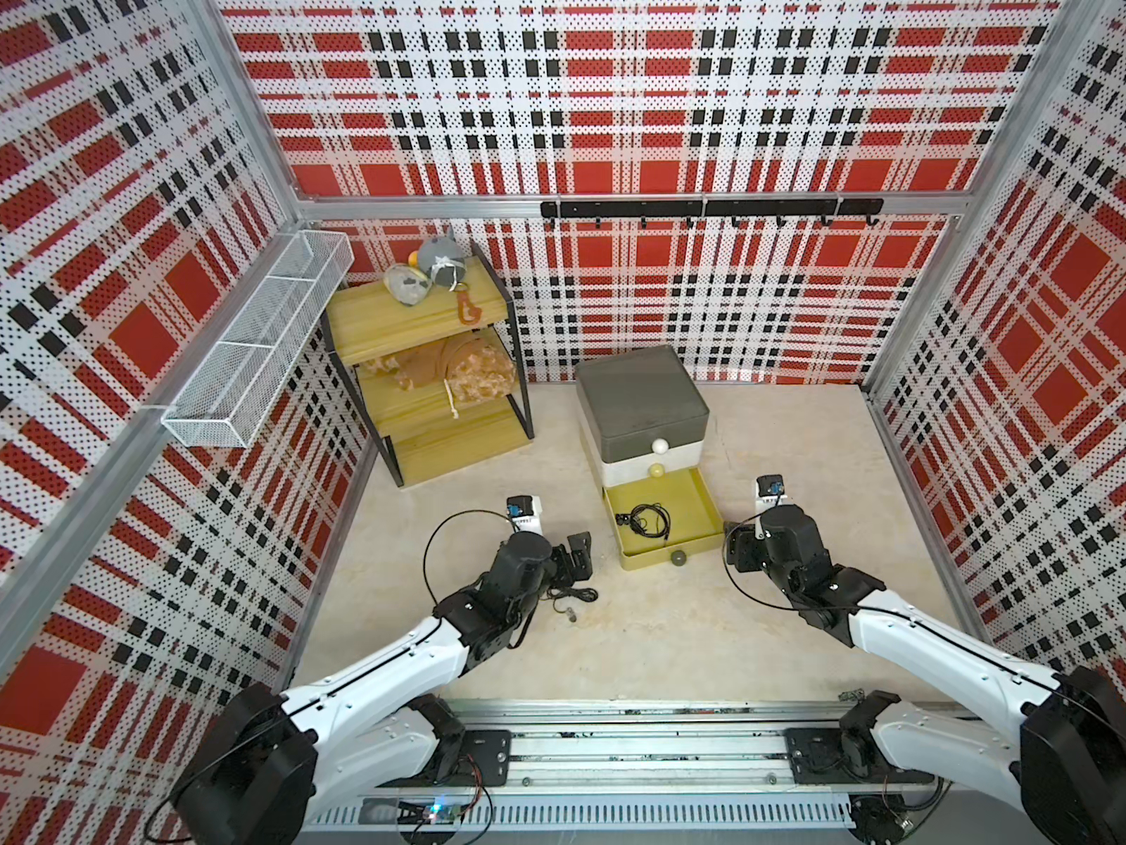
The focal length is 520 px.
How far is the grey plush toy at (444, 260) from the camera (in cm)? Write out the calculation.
True size ≈ 9.0 cm
Endpoints: (430, 237), (458, 282)
Apparent size = √((458 - 430)² + (282 - 237)²) = 53 px
Distance from the camera = focal length × true size / apparent size = 520 × 9.0 / 53 = 88.3 cm
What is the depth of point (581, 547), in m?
0.757
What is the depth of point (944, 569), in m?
0.968
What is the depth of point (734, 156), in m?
0.868
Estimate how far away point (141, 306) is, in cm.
62.4
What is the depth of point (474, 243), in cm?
98.7
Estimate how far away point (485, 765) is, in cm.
74.1
